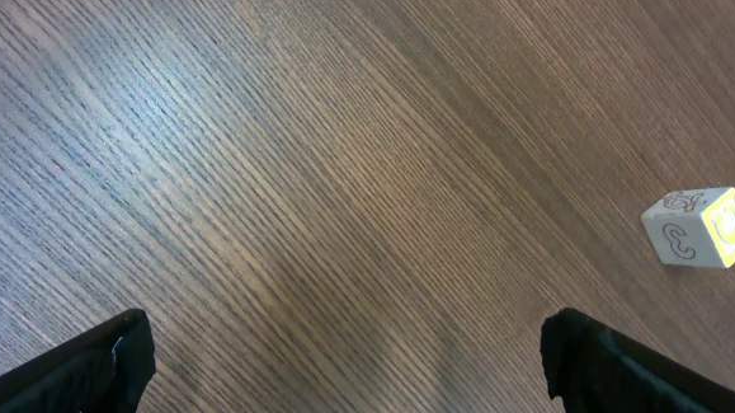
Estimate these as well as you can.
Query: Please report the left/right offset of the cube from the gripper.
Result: Right by 16.4 centimeters
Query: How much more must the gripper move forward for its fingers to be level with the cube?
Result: Approximately 9.7 centimeters
